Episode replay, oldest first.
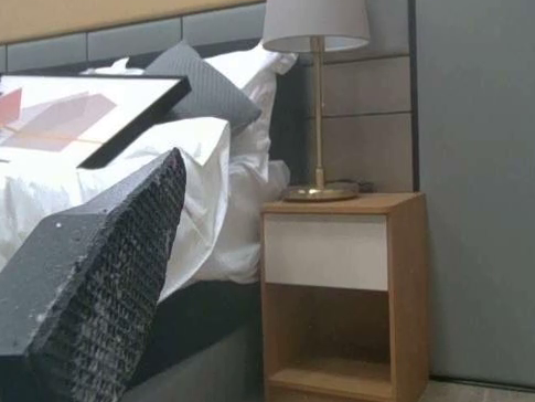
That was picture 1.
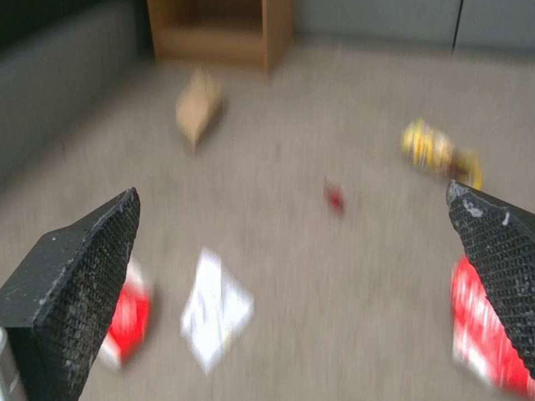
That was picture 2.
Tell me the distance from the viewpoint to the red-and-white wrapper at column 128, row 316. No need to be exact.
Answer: 0.5 meters
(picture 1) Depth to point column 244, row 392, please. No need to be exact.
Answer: 1.6 meters
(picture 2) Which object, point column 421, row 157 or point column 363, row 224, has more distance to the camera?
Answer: point column 421, row 157
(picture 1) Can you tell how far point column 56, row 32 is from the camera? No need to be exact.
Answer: 2.2 meters
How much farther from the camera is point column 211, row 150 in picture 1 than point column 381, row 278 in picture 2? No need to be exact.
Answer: 0.8 meters
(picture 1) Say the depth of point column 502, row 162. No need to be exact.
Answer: 1.5 meters
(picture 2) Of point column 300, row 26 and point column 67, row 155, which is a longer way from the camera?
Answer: point column 300, row 26
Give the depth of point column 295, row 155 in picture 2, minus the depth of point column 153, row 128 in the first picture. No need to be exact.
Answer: -0.6 meters
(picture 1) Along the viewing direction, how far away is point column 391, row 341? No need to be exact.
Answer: 1.3 meters
